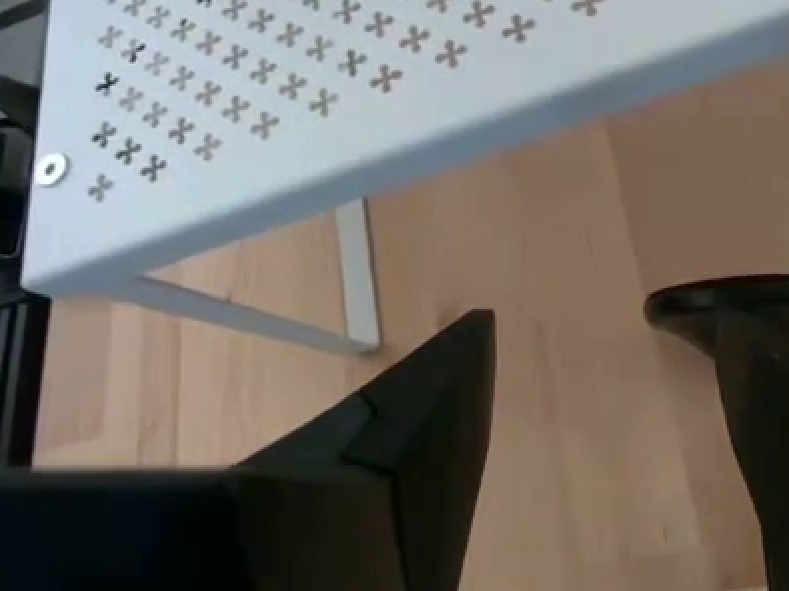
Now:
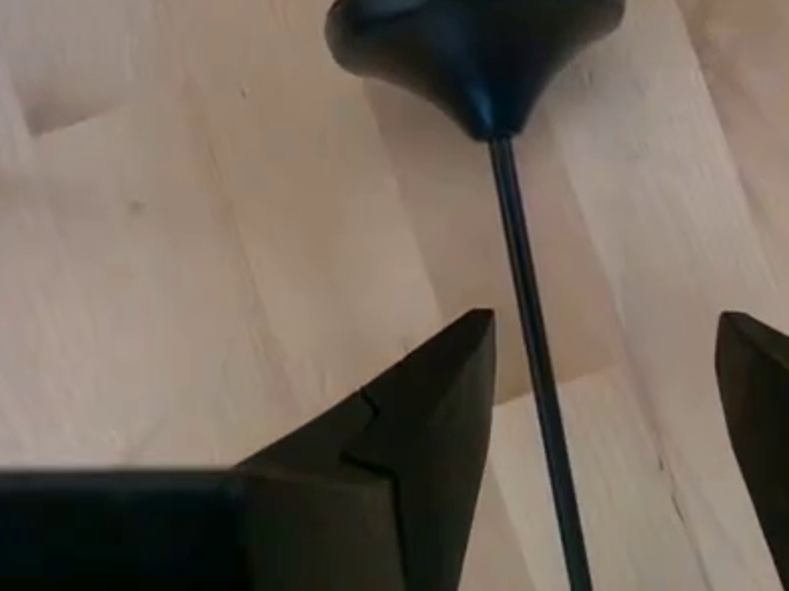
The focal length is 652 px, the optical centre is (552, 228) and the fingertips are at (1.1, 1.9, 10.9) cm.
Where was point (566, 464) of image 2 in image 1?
out of view
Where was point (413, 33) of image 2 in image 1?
[706, 318]
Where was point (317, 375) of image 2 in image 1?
[598, 540]
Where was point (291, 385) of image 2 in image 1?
[580, 544]
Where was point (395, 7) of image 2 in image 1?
[696, 303]
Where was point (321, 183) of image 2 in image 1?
[618, 395]
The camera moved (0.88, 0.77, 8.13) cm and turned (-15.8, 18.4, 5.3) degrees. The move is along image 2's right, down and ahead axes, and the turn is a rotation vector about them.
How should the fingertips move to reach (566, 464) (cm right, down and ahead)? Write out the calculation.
Same point in image 1: out of view, so can't triangulate
Depth by eye ≈ 15.4 cm
Right of the camera = (x − centre x) × depth / focal length = (566 − 552) × 15.4 / 652 = 0.3 cm
Down from the camera = (y − centre y) × depth / focal length = (464 − 228) × 15.4 / 652 = 5.6 cm
Offset = (right, down, depth) − fingertips = (0.3, 5.6, 15.4) − (1.1, 1.9, 10.9) = (-0.8, 3.7, 4.5) cm
Between the fingers? no
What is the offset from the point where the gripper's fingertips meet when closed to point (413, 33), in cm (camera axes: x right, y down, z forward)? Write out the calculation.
Same point in image 1: (706, 318)
Lens distortion: small
Corrected for the turn = (706, 318) rotated by (15.8, -18.4, -5.3) degrees = (492, 131)
Parallax in y = 131 − 33 = 98 px
Pixels from centre = 131 − 228 = -97 px
Depth = (focal length × move down − pixels from centre × move ahead) / parallax = (652 × 0.77 − (-97) × 8.13) / 98 = (502.04 − (-788.61)) / 98 = 1290.65 / 98 = 13.2 cm
Right of the camera = (x − centre x) × depth / focal length = (413 − 552) × 13.2 / 652 = -2.8 cm
Down from the camera = (y − centre y) × depth / focal length = (33 − 228) × 13.2 / 652 = -3.9 cm
Offset = (right, down, depth) − fingertips = (-2.8, -3.9, 13.2) − (1.1, 1.9, 10.9) = (-3.9, -5.8, 2.3) cm
Between the fingers? no
